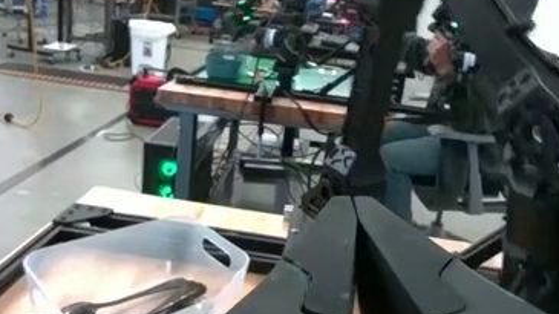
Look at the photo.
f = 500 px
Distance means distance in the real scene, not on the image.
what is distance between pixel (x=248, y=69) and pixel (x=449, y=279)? 194.0 cm
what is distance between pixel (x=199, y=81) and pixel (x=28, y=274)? 140.2 cm
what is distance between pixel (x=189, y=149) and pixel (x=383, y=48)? 137.7 cm
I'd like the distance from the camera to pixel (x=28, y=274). 49.1 cm
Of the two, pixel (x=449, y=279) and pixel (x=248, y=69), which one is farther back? pixel (x=248, y=69)
